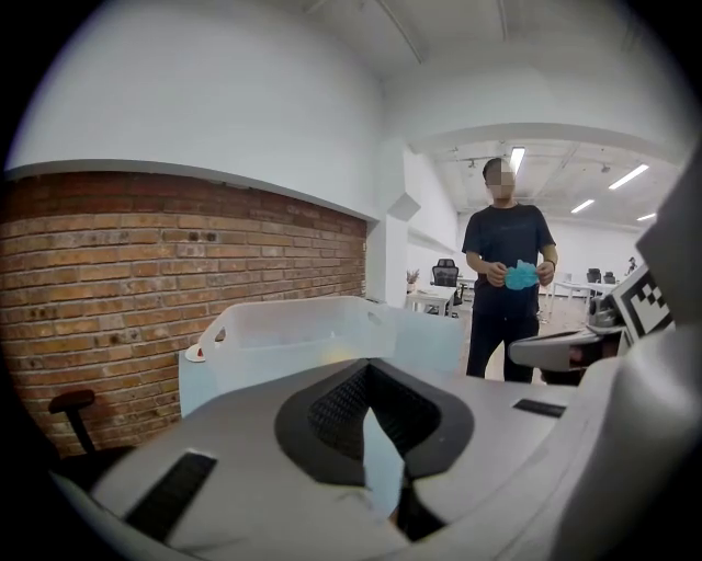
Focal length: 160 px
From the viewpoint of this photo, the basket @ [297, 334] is 44 cm away.
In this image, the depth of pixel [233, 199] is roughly 56 cm.
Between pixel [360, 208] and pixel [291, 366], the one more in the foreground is pixel [291, 366].
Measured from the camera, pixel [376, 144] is 112 cm away.
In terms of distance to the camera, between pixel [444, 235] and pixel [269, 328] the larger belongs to pixel [444, 235].
